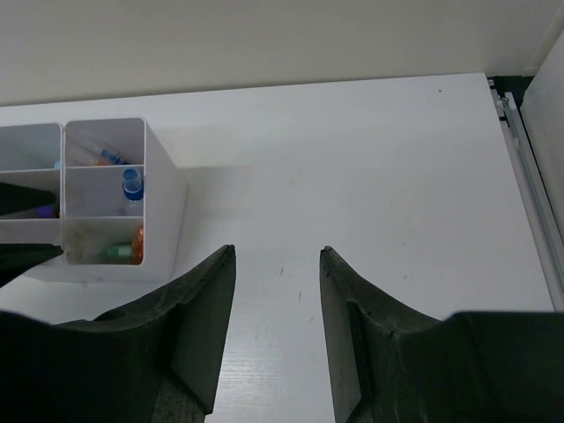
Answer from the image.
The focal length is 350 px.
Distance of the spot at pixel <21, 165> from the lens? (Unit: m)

0.421 m

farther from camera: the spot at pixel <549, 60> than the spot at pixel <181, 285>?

yes

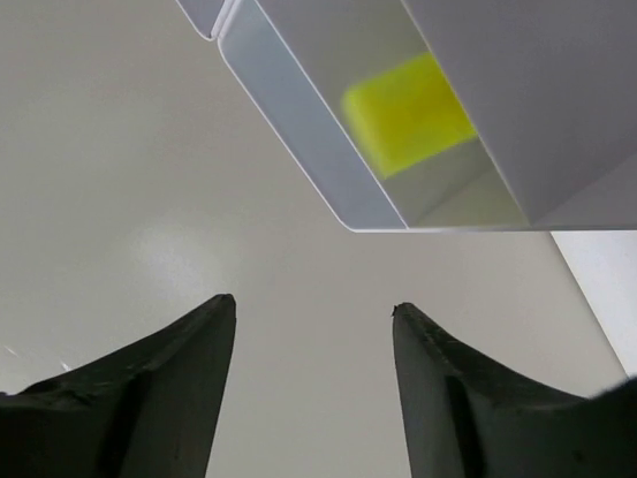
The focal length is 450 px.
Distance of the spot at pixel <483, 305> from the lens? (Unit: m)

0.410 m

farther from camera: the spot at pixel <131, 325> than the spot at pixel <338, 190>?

yes

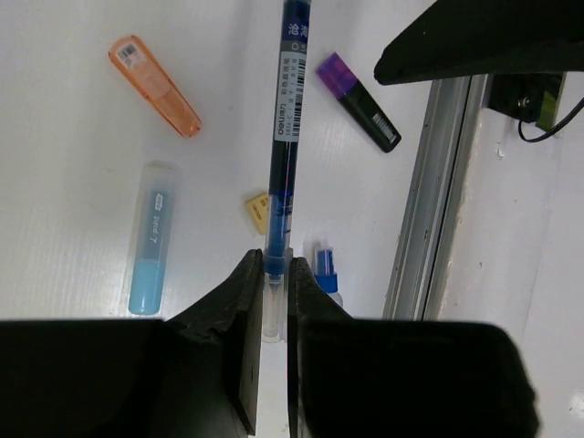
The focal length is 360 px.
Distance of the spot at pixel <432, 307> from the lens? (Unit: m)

0.398 m

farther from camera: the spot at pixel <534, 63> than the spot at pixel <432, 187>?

no

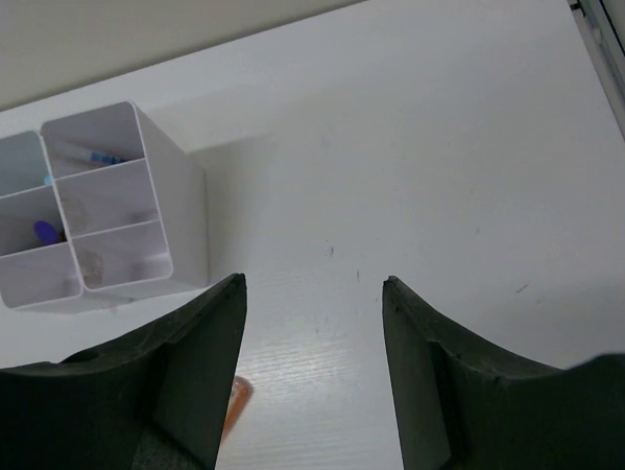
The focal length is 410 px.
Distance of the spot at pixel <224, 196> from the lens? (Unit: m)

0.462 m

